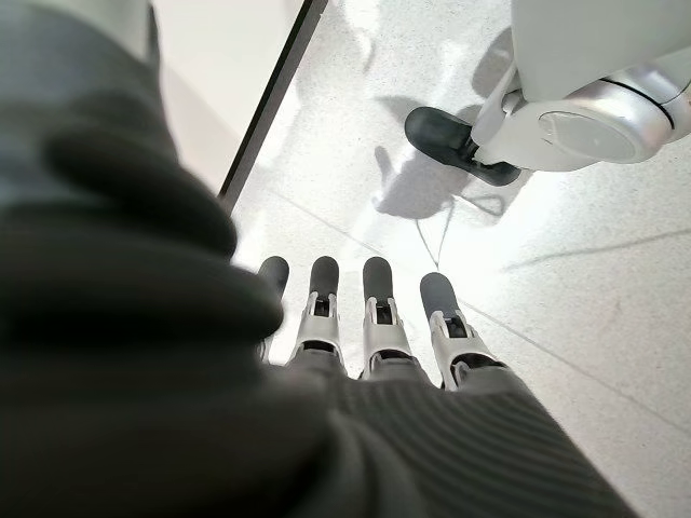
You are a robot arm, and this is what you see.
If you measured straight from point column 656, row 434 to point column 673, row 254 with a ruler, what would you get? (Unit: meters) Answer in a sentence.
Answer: The real-world distance between point column 656, row 434 and point column 673, row 254 is approximately 0.281 m.
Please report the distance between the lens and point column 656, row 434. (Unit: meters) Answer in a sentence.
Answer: The distance between the lens and point column 656, row 434 is 0.474 m.
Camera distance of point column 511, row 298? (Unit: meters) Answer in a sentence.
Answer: In camera coordinates, point column 511, row 298 has a depth of 0.513 m.
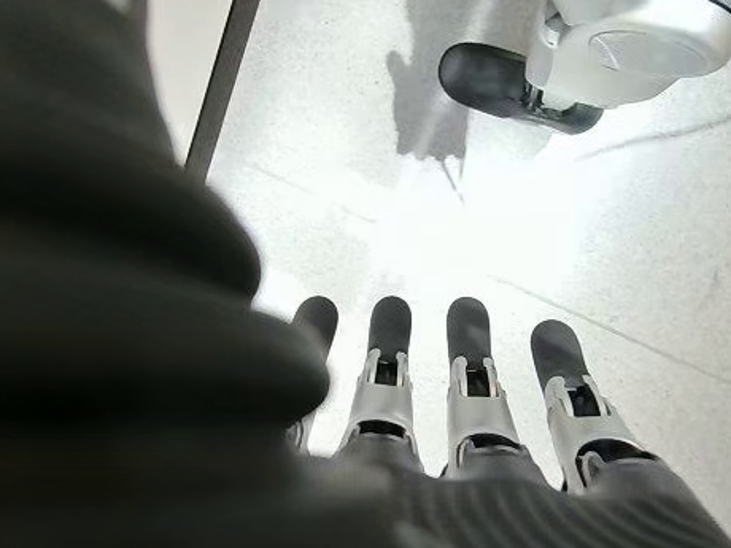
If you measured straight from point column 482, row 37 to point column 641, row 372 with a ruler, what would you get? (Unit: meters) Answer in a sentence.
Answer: The real-world distance between point column 482, row 37 and point column 641, row 372 is approximately 0.458 m.
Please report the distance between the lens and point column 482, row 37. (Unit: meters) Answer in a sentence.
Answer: The distance between the lens and point column 482, row 37 is 0.570 m.
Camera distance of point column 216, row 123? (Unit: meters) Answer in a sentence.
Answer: In camera coordinates, point column 216, row 123 has a depth of 0.599 m.
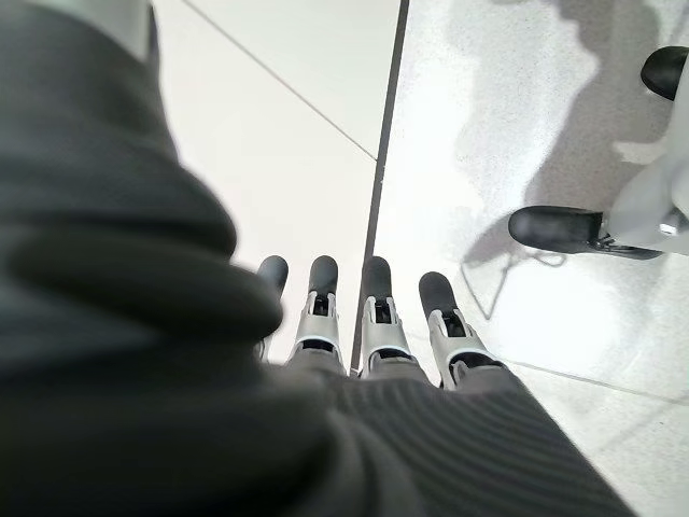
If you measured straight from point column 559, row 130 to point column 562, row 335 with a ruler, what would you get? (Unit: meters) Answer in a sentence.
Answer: The real-world distance between point column 559, row 130 and point column 562, row 335 is approximately 0.327 m.
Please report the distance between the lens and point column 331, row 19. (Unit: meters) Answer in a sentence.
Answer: The distance between the lens and point column 331, row 19 is 0.405 m.
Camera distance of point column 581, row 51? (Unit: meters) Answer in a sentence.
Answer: In camera coordinates, point column 581, row 51 has a depth of 0.502 m.
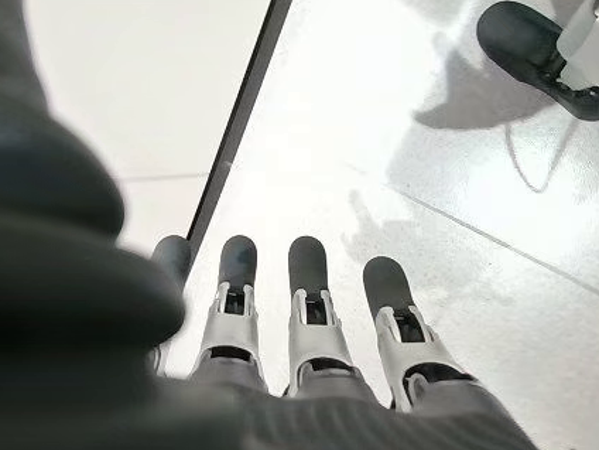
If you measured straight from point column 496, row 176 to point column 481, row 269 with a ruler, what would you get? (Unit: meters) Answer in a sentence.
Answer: The real-world distance between point column 496, row 176 and point column 481, row 269 is approximately 0.133 m.
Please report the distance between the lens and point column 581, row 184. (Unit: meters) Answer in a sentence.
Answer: The distance between the lens and point column 581, row 184 is 0.593 m.
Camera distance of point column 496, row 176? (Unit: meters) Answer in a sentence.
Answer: In camera coordinates, point column 496, row 176 has a depth of 0.628 m.
